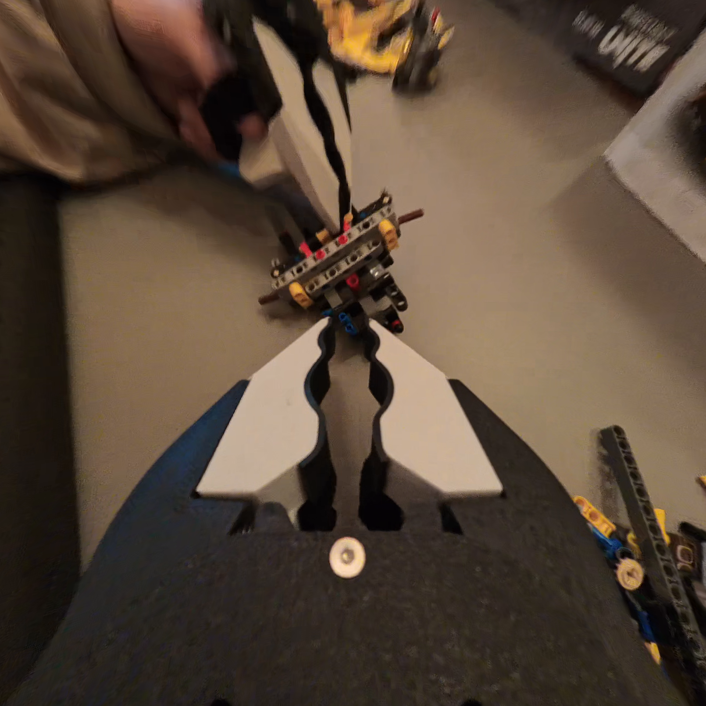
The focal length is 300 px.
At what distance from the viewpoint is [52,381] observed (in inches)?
7.00

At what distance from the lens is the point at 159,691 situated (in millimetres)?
37

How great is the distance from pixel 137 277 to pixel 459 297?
0.232 meters

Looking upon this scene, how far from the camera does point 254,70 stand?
0.143 m

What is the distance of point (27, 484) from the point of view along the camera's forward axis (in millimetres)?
151

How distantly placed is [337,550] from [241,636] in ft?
0.056

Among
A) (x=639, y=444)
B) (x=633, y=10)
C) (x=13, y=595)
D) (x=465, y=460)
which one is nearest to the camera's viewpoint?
(x=465, y=460)

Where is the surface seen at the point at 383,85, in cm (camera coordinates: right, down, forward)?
(3.0, -26.6, 29.4)

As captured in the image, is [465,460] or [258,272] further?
[258,272]

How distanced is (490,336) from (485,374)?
0.090 feet

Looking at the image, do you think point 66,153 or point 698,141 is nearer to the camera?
point 698,141

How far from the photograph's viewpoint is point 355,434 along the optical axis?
0.176 m

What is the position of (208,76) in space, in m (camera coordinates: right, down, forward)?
(-0.082, -0.157, 0.169)

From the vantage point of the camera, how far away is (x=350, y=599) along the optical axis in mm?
45

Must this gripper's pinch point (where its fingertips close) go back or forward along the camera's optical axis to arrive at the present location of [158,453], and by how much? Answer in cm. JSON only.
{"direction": "forward", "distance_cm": 2.0}

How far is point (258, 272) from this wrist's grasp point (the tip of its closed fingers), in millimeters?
103

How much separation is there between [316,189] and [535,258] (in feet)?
0.545

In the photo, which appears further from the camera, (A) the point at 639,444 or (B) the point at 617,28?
(B) the point at 617,28

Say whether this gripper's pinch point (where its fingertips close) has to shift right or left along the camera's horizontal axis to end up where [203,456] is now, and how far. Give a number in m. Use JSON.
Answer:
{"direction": "left", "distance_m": 0.035}

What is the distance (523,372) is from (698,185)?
0.184 m

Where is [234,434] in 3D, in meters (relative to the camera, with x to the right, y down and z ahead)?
(-0.031, 0.021, 0.077)

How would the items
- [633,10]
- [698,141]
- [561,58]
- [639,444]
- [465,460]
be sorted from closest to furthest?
1. [465,460]
2. [639,444]
3. [698,141]
4. [633,10]
5. [561,58]

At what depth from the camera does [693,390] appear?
18.4cm

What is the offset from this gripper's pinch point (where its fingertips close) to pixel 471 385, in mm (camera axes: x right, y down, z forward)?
(75, 36, 34)

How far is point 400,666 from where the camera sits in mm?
39

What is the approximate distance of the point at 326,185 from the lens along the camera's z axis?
17.0cm

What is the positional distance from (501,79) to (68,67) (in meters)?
0.358
